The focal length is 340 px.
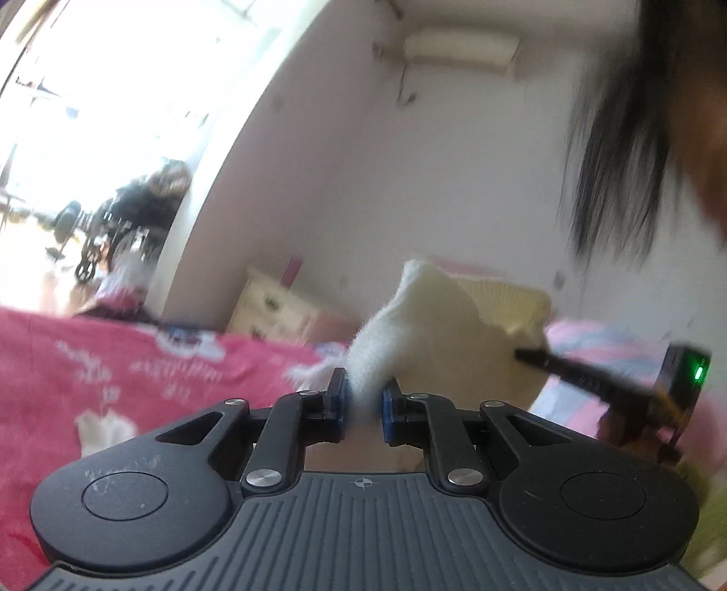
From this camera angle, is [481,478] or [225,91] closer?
[481,478]

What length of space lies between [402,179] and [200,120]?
1.73m

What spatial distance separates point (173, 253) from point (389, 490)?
1.91m

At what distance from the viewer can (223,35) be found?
91.69 inches

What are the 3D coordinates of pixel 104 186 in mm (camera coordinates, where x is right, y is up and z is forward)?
(-2291, 999, 2220)

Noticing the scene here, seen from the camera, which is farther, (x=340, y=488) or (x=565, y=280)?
(x=565, y=280)

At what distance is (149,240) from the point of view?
1.74 meters

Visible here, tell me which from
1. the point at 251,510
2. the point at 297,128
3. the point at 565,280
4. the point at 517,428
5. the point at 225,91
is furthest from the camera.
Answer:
the point at 225,91

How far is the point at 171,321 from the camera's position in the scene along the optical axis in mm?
1670

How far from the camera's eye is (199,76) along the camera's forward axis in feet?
8.08

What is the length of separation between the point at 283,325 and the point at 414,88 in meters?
1.73

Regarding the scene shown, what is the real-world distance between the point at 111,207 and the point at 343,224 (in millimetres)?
1461

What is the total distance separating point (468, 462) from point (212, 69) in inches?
136.78

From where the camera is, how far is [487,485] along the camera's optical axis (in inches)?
2.38

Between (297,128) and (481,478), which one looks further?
(297,128)

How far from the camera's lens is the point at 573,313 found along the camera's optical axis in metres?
1.35

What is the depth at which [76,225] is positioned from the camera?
155.2 cm

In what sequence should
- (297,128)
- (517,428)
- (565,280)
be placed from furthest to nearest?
(297,128) > (565,280) > (517,428)

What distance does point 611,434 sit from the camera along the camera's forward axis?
0.23m

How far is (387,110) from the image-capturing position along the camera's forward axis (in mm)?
2025

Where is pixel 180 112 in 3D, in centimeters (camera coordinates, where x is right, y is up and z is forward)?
(-172.2, 173.5, 247.5)

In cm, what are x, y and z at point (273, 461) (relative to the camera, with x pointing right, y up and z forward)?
(-2.0, -3.6, 6.8)

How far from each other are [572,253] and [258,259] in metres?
1.70
